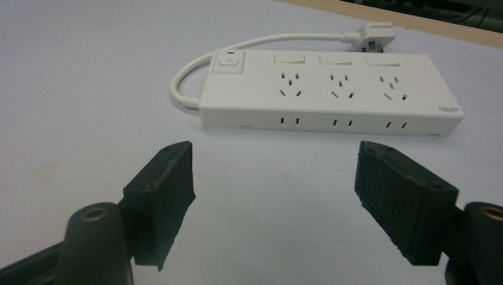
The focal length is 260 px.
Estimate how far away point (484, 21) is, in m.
1.49
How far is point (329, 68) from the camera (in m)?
0.24
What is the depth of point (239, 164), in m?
0.20
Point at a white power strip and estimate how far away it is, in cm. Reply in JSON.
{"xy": [332, 90], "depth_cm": 22.1}
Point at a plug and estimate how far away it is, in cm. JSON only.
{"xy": [375, 33], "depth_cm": 26.4}
